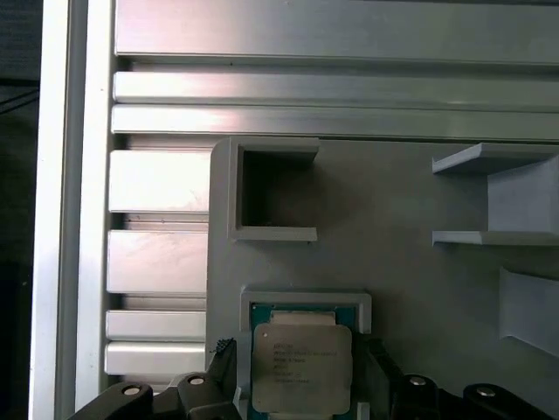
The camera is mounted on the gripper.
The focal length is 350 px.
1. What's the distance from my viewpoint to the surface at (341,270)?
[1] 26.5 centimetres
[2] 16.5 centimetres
2
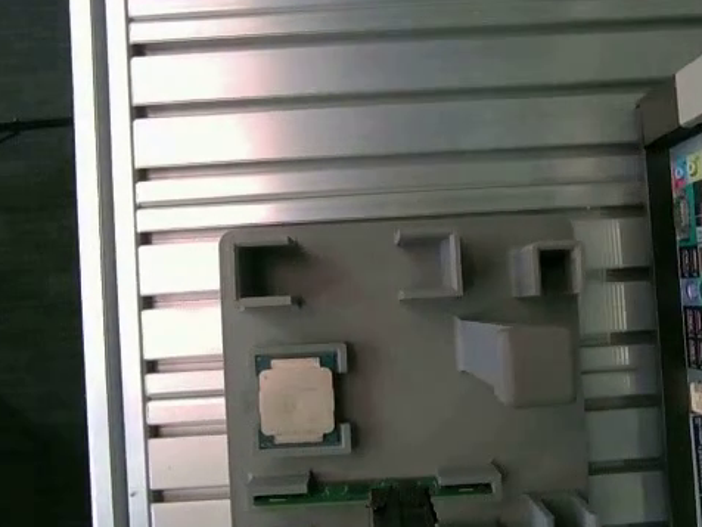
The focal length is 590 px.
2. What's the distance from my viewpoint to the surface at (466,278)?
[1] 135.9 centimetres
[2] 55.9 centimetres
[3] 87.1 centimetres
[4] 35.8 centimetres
4
